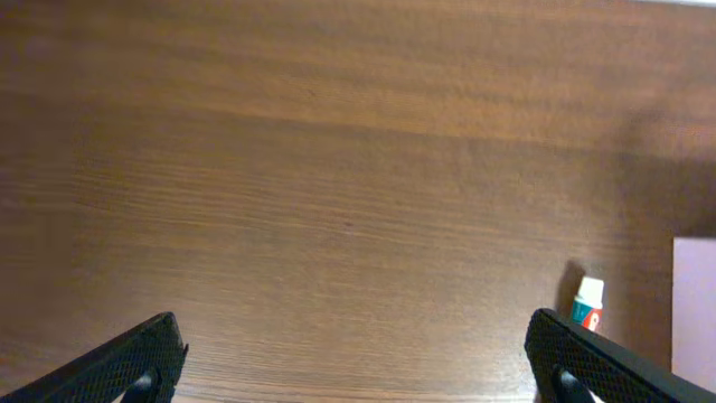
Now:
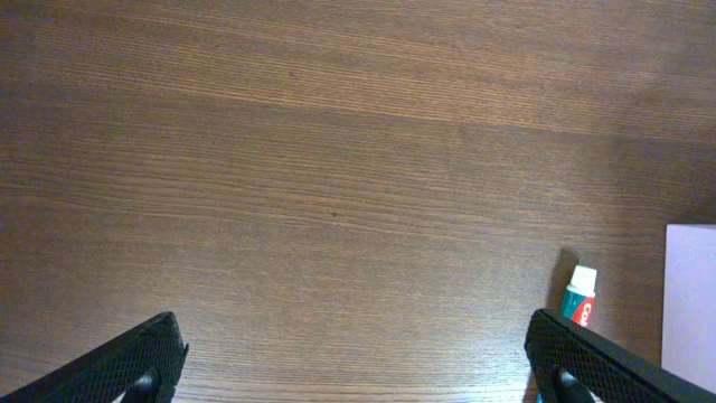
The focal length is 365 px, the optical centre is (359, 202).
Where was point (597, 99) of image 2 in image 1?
[602, 116]
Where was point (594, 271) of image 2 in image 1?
[601, 282]
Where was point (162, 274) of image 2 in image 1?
[185, 279]
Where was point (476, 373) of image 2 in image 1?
[485, 381]
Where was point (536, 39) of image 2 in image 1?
[542, 60]
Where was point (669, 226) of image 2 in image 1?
[676, 240]
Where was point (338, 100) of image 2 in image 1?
[353, 116]
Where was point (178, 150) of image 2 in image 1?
[203, 162]
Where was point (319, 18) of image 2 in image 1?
[337, 41]
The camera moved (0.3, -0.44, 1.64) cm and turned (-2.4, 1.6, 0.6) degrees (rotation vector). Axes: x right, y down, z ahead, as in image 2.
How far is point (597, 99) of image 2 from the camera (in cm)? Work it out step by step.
In image 1: (602, 116)
Lens distortion: small
Without the rotation = (602, 116) rotated by (2.4, -1.6, -0.6) degrees = (589, 99)
Disparity in x = 589 - 597 = -8 px, too small to triangulate
Depth ≈ 32.7 cm
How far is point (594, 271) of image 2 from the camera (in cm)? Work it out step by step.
In image 1: (601, 282)
Lens distortion: small
Without the rotation = (601, 282) rotated by (2.4, -1.6, -0.6) degrees = (585, 262)
Disparity in x = 585 - 594 = -9 px, too small to triangulate
Depth ≈ 31.8 cm
